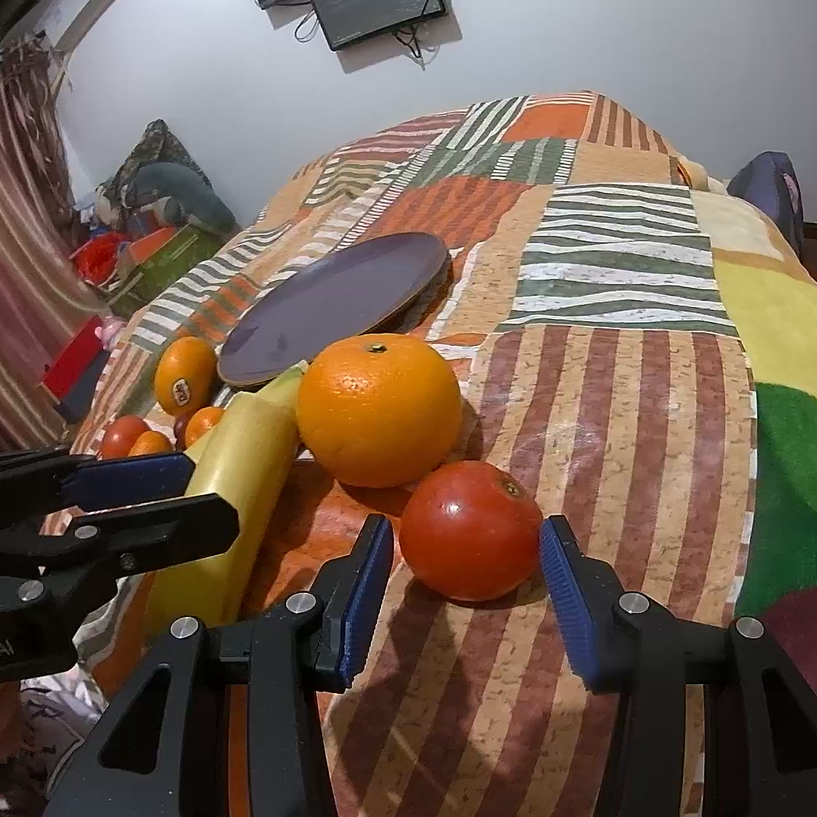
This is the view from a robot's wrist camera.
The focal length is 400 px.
Edge to edge, how wide is the red tomato located at (x=469, y=528), in mm? Reply in plain English.

In reality, the red tomato located at (x=469, y=528) is 44 mm wide.

need width of the large orange located at (x=378, y=401)
Answer in mm. Reply in plain English.

The real width of the large orange located at (x=378, y=401) is roughly 64 mm.

What is the direct line distance between the large orange located at (x=378, y=401) and the red tomato located at (x=469, y=528), in mm? Reply in plain English.

The actual distance between the large orange located at (x=378, y=401) and the red tomato located at (x=469, y=528) is close to 54 mm.

Which object, the large orange located at (x=378, y=401) or the striped patchwork blanket located at (x=606, y=310), has more distance to the camera? Reply in plain English.

Measured from the camera, the farther of the large orange located at (x=378, y=401) and the striped patchwork blanket located at (x=606, y=310) is the striped patchwork blanket.

